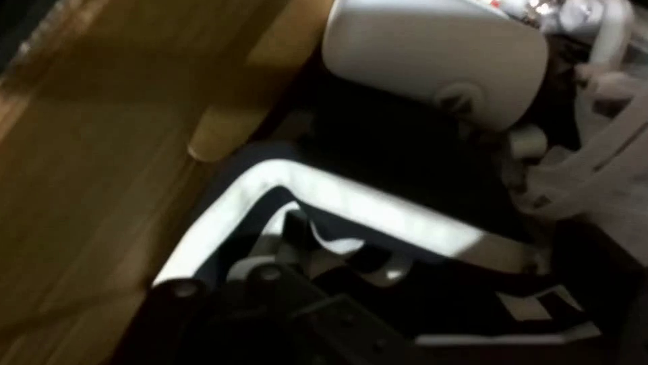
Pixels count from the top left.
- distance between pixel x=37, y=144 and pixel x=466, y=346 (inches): 3.5
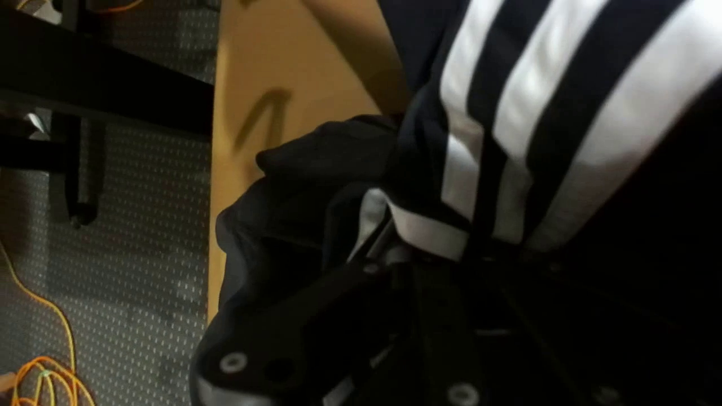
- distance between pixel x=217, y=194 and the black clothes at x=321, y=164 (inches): 7.5
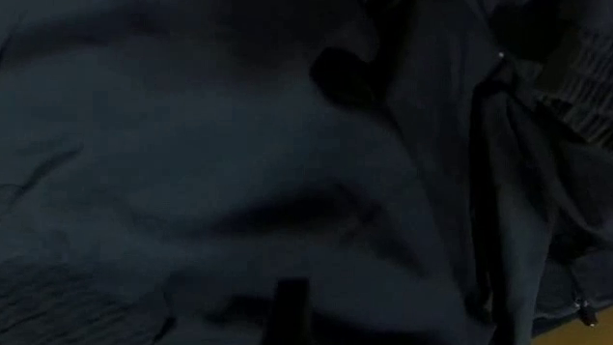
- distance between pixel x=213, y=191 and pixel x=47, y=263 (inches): 2.6
